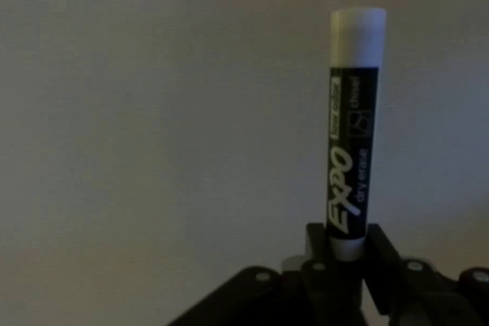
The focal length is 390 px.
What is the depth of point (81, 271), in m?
0.290
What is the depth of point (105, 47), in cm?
21.0
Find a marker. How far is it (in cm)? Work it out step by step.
Position in the image: (358, 23)
Opposite edges: (328, 133), (373, 134)
Size in the image = √((373 − 328)² + (134 − 133)²) = 45 px
Actual size ≈ 1.5 cm
Depth = focal length × actual size ÷ size in the image = 390 × 1.5 ÷ 45 = 13.0 cm
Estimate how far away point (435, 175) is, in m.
0.224
